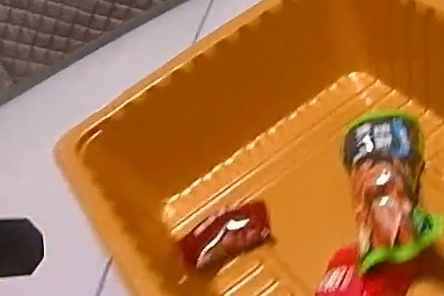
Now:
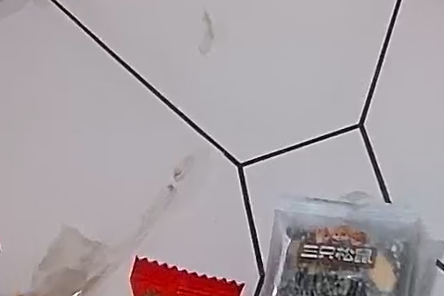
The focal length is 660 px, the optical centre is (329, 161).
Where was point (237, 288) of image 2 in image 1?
out of view
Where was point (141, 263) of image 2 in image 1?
out of view
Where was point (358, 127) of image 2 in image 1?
out of view
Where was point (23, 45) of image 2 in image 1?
out of view
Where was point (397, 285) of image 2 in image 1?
out of view
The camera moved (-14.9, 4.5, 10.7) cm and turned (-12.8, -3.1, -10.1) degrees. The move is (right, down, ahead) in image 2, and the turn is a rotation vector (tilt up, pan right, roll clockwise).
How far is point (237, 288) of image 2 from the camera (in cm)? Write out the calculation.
Match in image 1: out of view, so can't triangulate
Estimated depth ≈ 19.5 cm
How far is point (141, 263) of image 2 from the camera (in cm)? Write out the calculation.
Match in image 1: out of view, so can't triangulate
Estimated depth ≈ 18.6 cm
